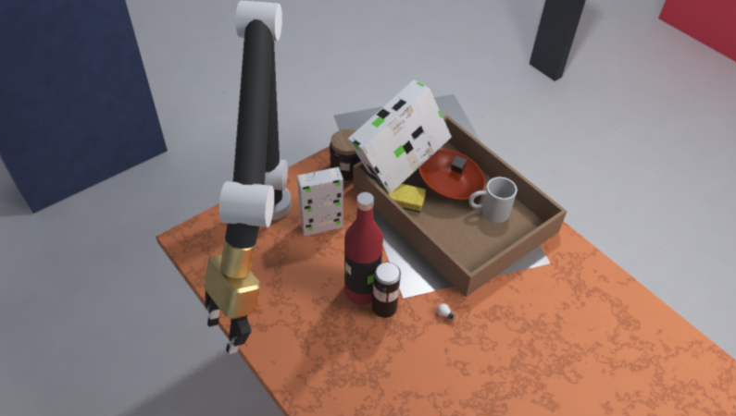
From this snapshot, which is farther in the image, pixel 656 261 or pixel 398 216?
pixel 656 261

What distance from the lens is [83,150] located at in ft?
7.725

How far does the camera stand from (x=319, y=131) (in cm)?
270.5

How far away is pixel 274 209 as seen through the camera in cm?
155.3

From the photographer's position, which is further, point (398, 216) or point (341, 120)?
point (341, 120)

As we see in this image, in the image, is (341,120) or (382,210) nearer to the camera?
(382,210)

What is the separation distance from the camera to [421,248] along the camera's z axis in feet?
4.956

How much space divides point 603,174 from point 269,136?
1613mm

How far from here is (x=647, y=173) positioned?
2.605 m

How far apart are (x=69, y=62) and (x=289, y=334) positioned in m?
1.284

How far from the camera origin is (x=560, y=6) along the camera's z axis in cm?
272.6

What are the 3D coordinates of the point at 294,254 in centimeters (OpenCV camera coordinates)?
(-16.4, 10.5, 151.4)

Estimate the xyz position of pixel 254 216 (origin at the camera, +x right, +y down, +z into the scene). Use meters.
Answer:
(-0.181, 0.014, 1.068)

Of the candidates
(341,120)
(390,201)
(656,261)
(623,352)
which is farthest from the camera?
(656,261)

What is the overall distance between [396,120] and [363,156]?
0.111m

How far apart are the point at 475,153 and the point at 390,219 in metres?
0.294

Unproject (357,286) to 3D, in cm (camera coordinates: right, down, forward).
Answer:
(-2.1, 16.0, 138.2)

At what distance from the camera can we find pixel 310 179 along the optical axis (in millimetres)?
1438

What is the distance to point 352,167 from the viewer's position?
5.329ft

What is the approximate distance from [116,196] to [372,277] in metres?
1.443

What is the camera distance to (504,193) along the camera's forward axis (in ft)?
5.243

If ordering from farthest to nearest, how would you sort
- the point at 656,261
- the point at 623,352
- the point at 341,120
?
the point at 656,261, the point at 341,120, the point at 623,352

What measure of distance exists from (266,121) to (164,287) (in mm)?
1223
